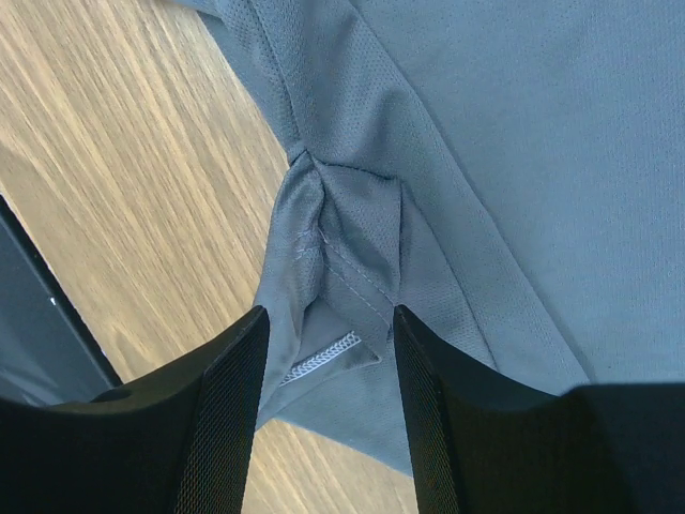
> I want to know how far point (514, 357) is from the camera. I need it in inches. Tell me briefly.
It's about 6.6in away.
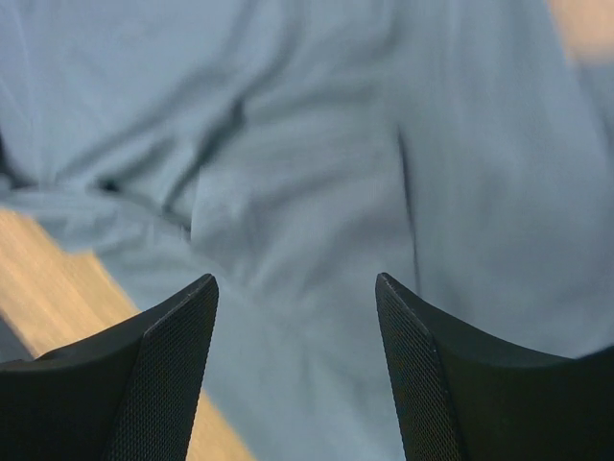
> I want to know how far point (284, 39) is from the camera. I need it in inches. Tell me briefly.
It's about 8.2in away.
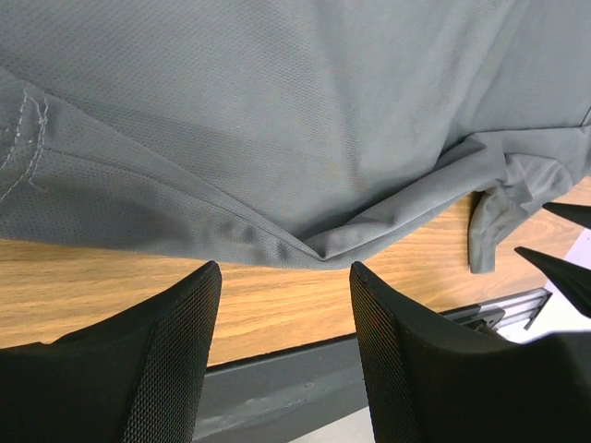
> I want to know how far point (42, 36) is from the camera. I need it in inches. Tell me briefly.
It's about 4.2in away.
